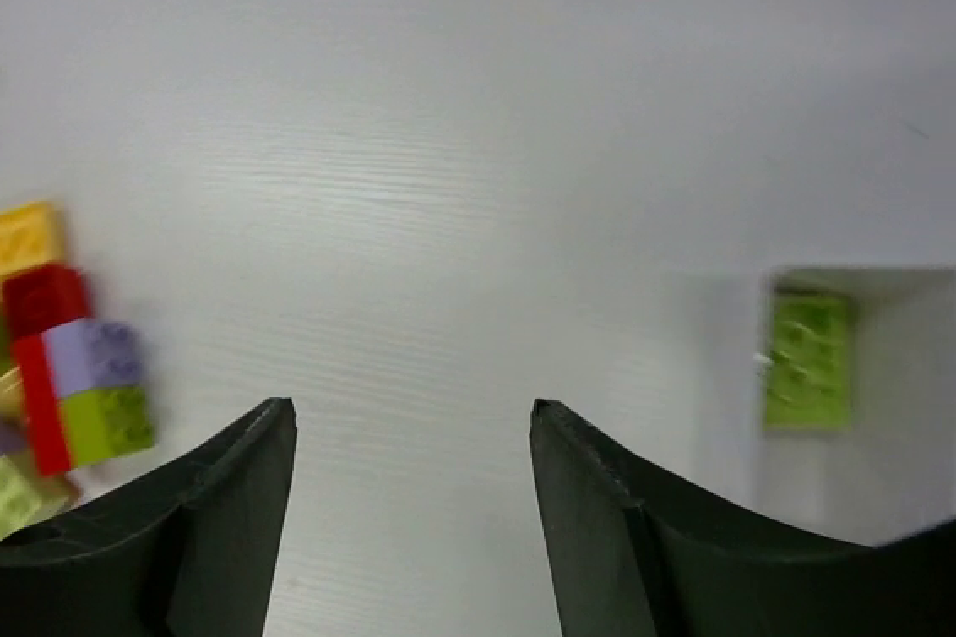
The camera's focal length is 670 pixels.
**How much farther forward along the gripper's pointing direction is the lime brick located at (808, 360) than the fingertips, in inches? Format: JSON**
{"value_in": 2.5}

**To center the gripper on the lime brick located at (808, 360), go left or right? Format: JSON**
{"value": "right"}

